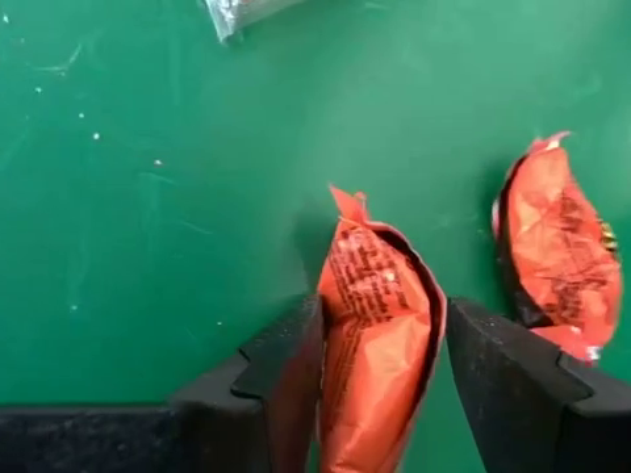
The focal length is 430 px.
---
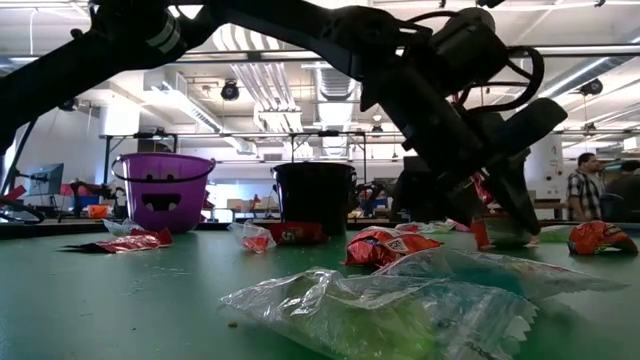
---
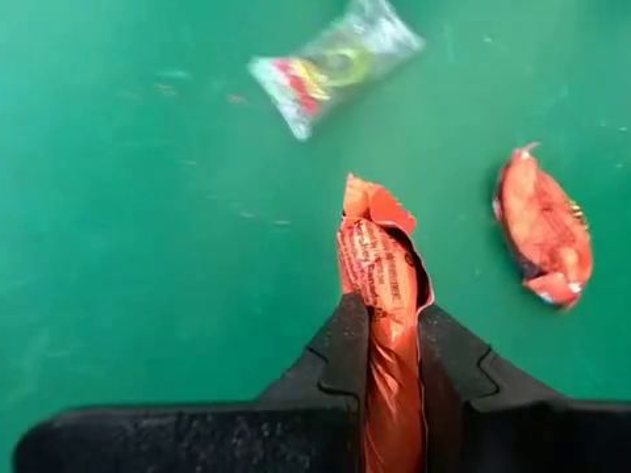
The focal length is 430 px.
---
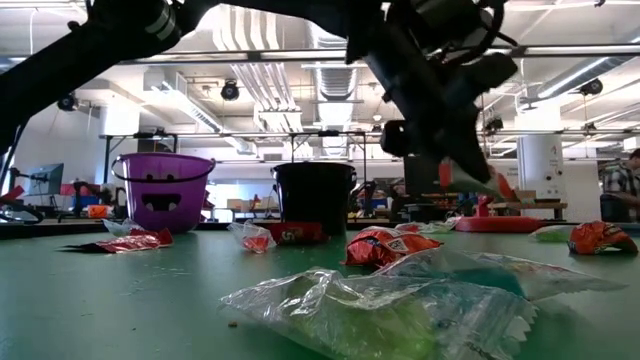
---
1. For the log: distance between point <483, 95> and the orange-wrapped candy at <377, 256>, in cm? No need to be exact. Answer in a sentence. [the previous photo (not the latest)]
The distance of point <483, 95> from the orange-wrapped candy at <377, 256> is about 14 centimetres.
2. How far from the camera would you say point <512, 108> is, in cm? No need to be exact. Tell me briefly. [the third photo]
The distance from the camera to point <512, 108> is 20 centimetres.
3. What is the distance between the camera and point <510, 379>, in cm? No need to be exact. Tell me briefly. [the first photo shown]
The distance from the camera to point <510, 379> is 7 centimetres.
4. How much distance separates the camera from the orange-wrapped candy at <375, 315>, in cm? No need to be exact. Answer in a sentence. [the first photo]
Looking through the camera, the orange-wrapped candy at <375, 315> is about 9 centimetres away.
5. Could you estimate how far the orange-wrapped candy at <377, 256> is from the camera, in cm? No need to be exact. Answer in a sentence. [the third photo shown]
Judging by eye, the orange-wrapped candy at <377, 256> is 10 centimetres from the camera.
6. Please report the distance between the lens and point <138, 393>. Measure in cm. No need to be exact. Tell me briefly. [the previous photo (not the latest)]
Measured from the camera, point <138, 393> is 16 centimetres away.
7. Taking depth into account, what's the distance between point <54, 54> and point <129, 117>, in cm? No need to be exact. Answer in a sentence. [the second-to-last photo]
Point <129, 117> lies at a distance from point <54, 54> of about 4 centimetres.
